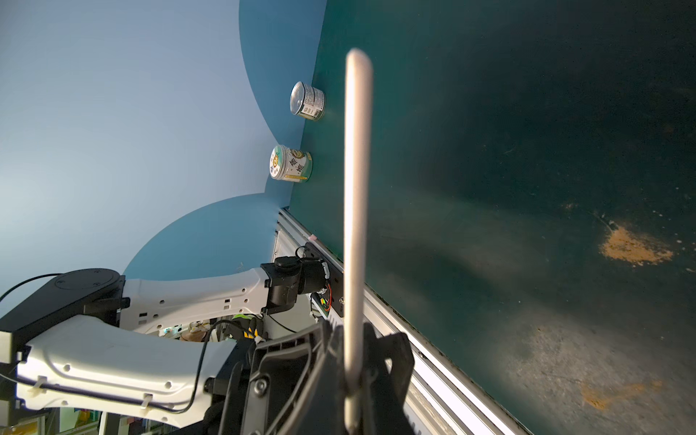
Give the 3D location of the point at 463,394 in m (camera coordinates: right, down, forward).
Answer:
(0.141, 0.217, 0.299)

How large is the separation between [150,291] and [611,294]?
504mm

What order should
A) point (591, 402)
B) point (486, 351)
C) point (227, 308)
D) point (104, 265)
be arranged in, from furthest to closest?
1. point (104, 265)
2. point (227, 308)
3. point (486, 351)
4. point (591, 402)

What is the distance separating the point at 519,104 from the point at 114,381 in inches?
18.71

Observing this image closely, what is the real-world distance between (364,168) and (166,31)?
689mm

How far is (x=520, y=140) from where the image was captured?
0.898ft

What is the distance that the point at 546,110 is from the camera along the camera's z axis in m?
0.257

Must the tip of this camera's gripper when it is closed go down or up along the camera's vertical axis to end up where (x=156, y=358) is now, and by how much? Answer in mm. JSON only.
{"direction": "down", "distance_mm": 84}

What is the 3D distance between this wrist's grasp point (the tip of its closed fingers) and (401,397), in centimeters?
3.2

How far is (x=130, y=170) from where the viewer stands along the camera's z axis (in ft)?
1.815

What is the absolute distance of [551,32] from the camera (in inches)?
10.20

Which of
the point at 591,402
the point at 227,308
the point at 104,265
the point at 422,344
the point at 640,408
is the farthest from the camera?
the point at 104,265

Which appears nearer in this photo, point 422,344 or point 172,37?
point 422,344

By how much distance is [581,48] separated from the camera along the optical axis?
0.784 feet

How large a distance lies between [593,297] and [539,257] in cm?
4.8

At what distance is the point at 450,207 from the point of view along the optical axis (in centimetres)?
33.3

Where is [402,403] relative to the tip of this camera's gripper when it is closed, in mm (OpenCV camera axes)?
(24, 32, 14)

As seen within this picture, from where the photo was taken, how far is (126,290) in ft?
0.999

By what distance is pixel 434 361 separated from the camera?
331 millimetres

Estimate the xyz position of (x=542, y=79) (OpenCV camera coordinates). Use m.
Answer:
(0.209, -0.124, 0.262)

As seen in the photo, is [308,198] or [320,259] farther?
[308,198]

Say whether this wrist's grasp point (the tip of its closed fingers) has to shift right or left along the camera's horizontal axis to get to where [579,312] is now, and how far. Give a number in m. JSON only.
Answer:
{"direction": "right", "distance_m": 0.212}

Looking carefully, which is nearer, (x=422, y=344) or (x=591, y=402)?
(x=591, y=402)

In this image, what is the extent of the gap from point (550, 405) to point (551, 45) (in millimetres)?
340

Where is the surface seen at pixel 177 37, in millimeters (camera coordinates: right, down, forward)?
(-374, -337, 531)

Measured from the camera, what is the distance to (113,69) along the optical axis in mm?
493

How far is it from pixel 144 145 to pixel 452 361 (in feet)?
2.349
